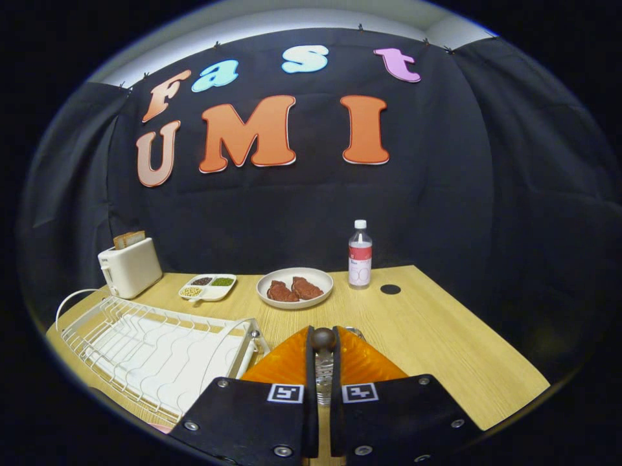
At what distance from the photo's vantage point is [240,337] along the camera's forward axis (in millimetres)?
305

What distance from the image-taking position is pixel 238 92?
0.556m

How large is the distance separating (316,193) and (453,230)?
0.495 m

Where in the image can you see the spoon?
(323, 369)

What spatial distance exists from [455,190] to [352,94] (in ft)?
1.666

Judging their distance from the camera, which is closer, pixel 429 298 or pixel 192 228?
pixel 429 298

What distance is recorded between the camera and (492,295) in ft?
1.913

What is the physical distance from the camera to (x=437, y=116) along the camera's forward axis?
1.765 feet

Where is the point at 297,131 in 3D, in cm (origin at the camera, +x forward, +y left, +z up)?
(58.2, 4.6, 36.0)

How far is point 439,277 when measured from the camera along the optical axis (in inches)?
26.20

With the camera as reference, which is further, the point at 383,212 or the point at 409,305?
the point at 383,212

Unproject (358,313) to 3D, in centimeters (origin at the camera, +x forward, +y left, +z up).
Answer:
(39.3, -9.5, -18.7)

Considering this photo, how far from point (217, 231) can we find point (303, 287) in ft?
1.241

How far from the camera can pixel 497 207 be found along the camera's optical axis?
1.851 ft

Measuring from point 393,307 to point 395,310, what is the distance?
0.043ft

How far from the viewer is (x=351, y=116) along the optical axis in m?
0.563

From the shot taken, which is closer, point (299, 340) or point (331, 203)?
point (299, 340)

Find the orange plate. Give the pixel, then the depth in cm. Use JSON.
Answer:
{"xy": [297, 366], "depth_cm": 8.6}

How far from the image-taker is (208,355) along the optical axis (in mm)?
252
